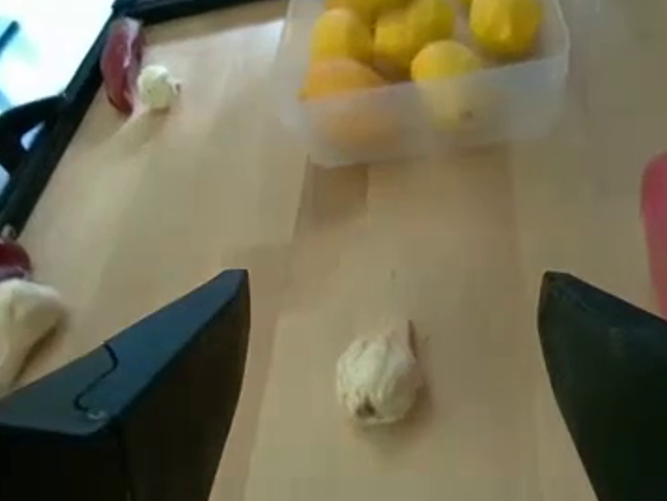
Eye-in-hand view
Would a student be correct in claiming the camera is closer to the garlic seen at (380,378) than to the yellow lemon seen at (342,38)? yes
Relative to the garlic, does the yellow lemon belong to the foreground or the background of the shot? the background
